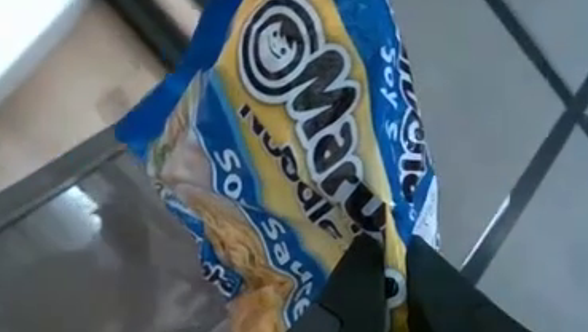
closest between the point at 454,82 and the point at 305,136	point at 305,136
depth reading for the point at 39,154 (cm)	29.9
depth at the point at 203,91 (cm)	13.4
